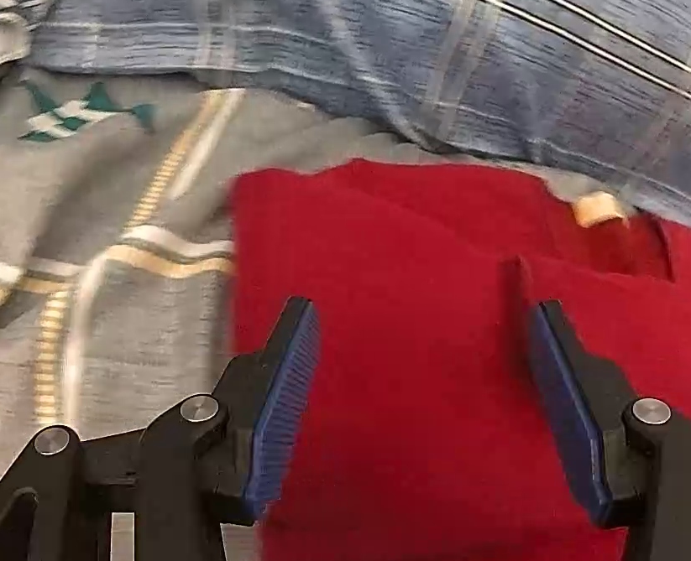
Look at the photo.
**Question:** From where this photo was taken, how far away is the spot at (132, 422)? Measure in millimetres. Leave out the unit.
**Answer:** 169

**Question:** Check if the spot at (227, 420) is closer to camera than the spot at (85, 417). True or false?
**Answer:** True

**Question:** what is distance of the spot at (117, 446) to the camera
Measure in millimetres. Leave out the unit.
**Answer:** 82

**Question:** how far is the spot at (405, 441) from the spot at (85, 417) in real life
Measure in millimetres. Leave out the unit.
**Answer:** 111

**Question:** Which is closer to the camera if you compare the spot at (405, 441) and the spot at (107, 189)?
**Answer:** spot at (405, 441)

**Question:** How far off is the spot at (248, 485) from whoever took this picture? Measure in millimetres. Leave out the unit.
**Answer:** 74

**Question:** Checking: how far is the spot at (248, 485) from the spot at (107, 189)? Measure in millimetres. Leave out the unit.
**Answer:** 177

